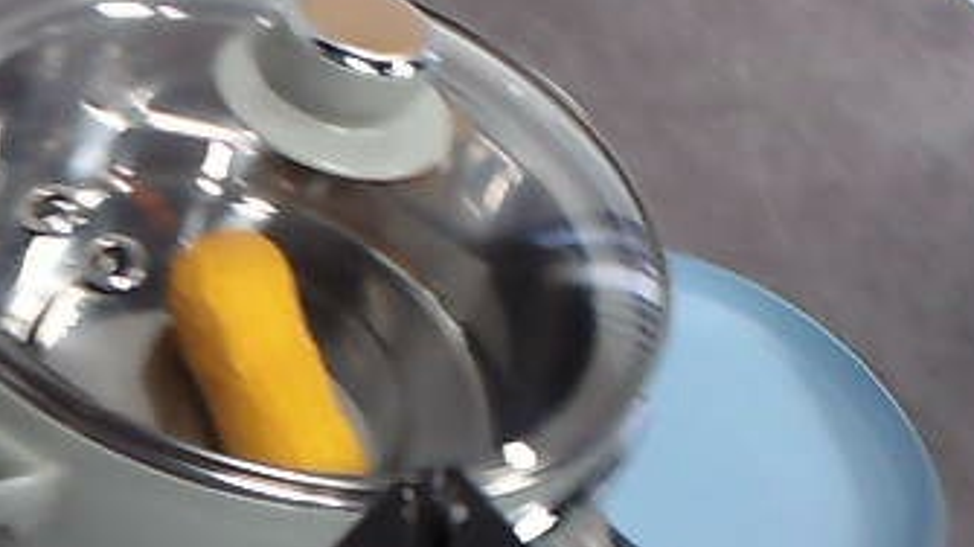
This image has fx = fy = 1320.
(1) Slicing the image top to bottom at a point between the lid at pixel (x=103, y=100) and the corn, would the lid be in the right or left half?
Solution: left
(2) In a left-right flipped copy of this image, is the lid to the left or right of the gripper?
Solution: right
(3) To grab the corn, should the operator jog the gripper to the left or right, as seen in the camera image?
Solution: left
